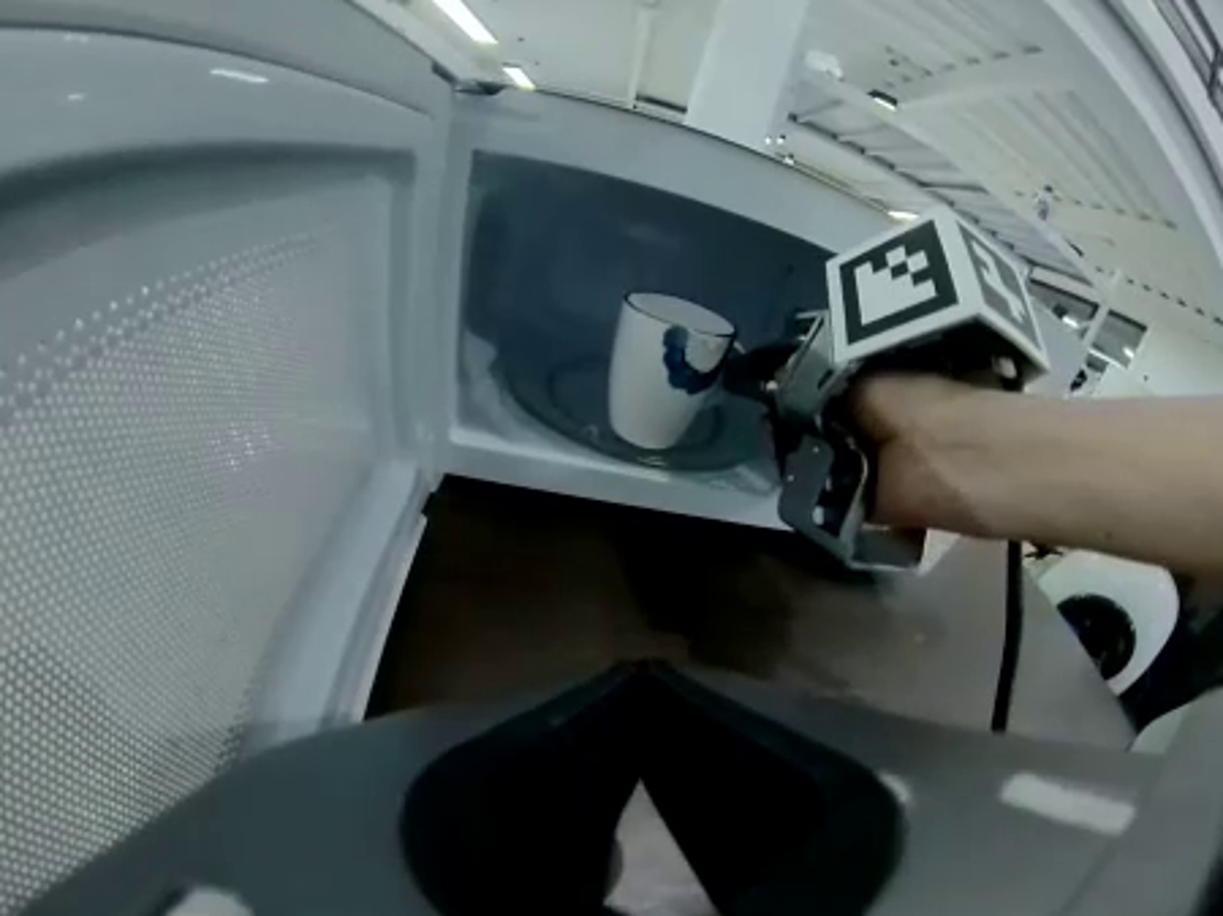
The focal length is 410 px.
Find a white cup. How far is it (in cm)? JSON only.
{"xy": [672, 346], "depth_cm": 24.8}
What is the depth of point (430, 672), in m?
0.174
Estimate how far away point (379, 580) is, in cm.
16.3
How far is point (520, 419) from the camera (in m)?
0.283
